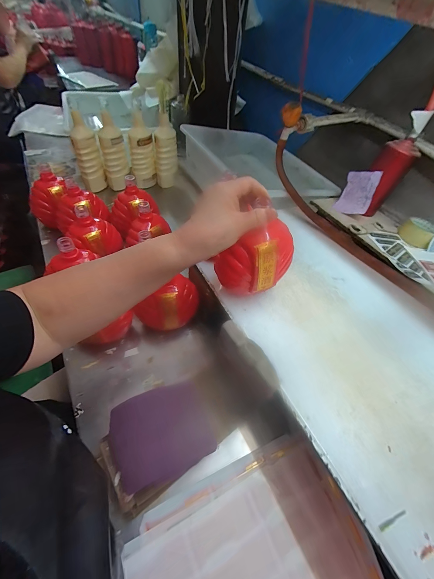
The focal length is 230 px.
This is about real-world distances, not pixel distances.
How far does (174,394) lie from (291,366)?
0.646ft

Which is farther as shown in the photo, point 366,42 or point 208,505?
point 366,42

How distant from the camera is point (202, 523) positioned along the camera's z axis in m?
0.328

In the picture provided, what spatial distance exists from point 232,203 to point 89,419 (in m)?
0.419

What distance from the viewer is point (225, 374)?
1.314 ft

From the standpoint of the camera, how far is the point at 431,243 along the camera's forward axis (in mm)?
616

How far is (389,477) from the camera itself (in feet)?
0.928

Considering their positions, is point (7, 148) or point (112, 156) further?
point (7, 148)

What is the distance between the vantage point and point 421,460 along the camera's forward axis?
0.301 metres

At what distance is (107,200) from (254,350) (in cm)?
73.7

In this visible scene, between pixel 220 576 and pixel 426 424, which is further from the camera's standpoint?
pixel 426 424

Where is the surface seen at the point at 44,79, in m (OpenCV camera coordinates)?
(-0.770, -0.934, 1.059)

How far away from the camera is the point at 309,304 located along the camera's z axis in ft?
1.490

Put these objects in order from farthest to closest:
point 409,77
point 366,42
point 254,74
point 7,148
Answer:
1. point 7,148
2. point 254,74
3. point 366,42
4. point 409,77

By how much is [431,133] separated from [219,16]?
2.196ft

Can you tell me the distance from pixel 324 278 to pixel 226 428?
35.7cm

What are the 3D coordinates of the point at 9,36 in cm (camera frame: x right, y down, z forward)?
(-84.9, -103.1, 97.4)

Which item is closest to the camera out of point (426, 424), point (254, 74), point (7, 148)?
point (426, 424)

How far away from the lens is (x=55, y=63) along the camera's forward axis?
1043 millimetres

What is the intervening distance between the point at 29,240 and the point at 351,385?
59.83 inches

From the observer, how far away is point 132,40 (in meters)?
1.174

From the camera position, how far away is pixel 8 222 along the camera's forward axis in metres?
1.076

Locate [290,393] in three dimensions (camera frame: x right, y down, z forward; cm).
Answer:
(10.6, 15.0, 33.4)
